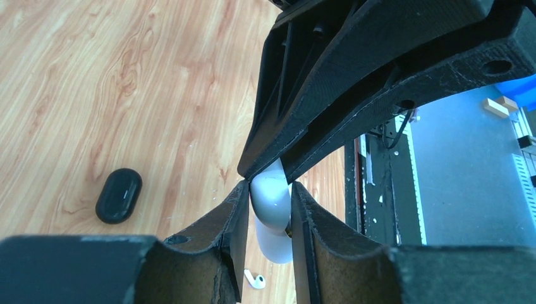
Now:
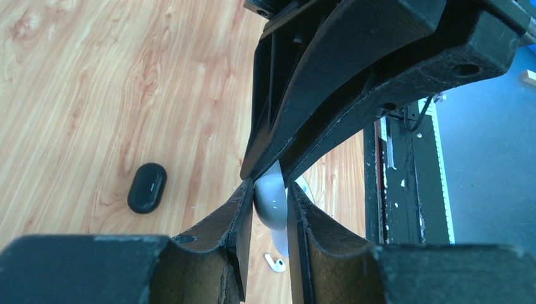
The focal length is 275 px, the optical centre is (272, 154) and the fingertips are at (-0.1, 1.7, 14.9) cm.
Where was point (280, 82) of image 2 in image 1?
[292, 73]
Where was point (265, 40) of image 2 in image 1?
[278, 29]
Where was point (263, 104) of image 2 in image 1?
[268, 96]
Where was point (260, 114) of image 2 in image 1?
[264, 106]
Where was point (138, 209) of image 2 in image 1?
[108, 219]
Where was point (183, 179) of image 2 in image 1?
[160, 187]
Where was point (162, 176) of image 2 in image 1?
[137, 183]
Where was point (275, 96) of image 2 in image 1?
[286, 87]
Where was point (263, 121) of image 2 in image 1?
[268, 113]
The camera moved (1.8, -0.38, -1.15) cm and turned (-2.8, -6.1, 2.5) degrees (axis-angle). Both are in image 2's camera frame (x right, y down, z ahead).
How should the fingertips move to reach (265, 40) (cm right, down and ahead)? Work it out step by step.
Match in image 1: (278, 29)
Lens distortion: small
Corrected for the turn = (278, 29) rotated by (2.8, 6.1, -2.5) degrees = (302, 11)
Parallax in x = 302 - 265 = 37 px
Pixels from centre = 302 - 272 = 30 px
Depth = (focal length * move right - pixels from centre * move ahead) / parallax = (275 * 1.8 - 30 * (-1.15)) / 37 = (495 - (-34.5)) / 37 = 529.5 / 37 = 14.3 cm
Right of the camera = (x - centre x) * depth / focal length = (265 - 272) * 14.3 / 275 = -0.4 cm
Down from the camera = (y - centre y) * depth / focal length = (40 - 154) * 14.3 / 275 = -5.9 cm
From the fingertips = (right, down, depth) - fingertips = (-0.4, -5.9, 14.3) - (-0.1, 1.7, 14.9) = (-0.3, -7.6, -0.6) cm
Between the fingers? no
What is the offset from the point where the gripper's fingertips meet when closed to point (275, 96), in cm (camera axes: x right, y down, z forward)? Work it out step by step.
Match in image 1: (286, 87)
Lens distortion: small
Corrected for the turn = (286, 87) rotated by (2.8, 6.1, -2.5) degrees = (313, 71)
Parallax in x = 313 - 275 = 38 px
Pixels from centre = 313 - 272 = 41 px
Depth = (focal length * move right - pixels from centre * move ahead) / parallax = (275 * 1.8 - 41 * (-1.15)) / 38 = (495 - (-47.15)) / 38 = 542.15 / 38 = 14.3 cm
Right of the camera = (x - centre x) * depth / focal length = (275 - 272) * 14.3 / 275 = 0.2 cm
Down from the camera = (y - centre y) * depth / focal length = (96 - 154) * 14.3 / 275 = -3.0 cm
From the fingertips = (right, down, depth) - fingertips = (0.2, -3.0, 14.3) - (-0.1, 1.7, 14.9) = (0.3, -4.7, -0.6) cm
Between the fingers? no
